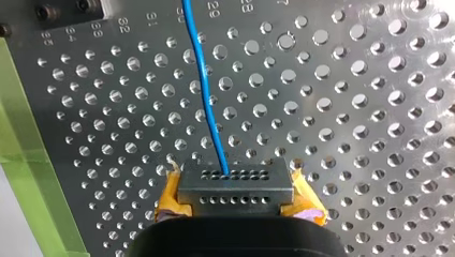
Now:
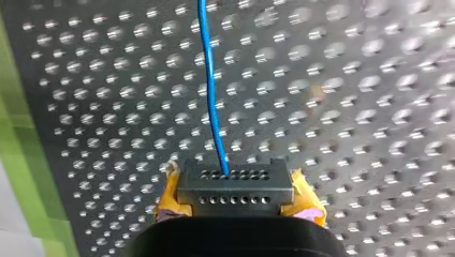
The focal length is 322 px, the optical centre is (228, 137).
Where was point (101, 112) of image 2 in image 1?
[107, 130]
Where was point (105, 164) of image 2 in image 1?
[115, 180]
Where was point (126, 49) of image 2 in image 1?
[128, 68]
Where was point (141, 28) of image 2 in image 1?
[142, 45]
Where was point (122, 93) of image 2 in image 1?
[129, 109]
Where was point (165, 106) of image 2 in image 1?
[172, 118]
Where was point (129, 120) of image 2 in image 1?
[136, 135]
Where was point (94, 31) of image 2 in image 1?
[96, 51]
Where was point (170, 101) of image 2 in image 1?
[175, 112]
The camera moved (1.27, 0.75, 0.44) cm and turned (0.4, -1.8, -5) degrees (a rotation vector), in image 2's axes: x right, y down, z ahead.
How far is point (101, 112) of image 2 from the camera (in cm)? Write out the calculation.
Match in image 1: (107, 130)
Lens distortion: small
Corrected for the turn = (107, 130) rotated by (-0.4, 1.8, 5) degrees = (119, 122)
Disparity in x = 119 - 101 = 18 px
Pixels from centre = 119 - 228 = -109 px
Depth = (focal length * move right - pixels from centre * move ahead) / disparity = (322 * 1.27 - (-109) * 0.44) / 18 = (408.94 - (-47.96)) / 18 = 456.9 / 18 = 25.4 cm
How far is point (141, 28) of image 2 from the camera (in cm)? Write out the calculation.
Match in image 1: (142, 45)
Lens distortion: small
Corrected for the turn = (142, 45) rotated by (-0.4, 1.8, 5) degrees = (161, 41)
Disparity in x = 161 - 141 = 20 px
Pixels from centre = 161 - 228 = -67 px
Depth = (focal length * move right - pixels from centre * move ahead) / disparity = (322 * 1.27 - (-67) * 0.44) / 20 = (408.94 - (-29.48)) / 20 = 438.42 / 20 = 21.9 cm
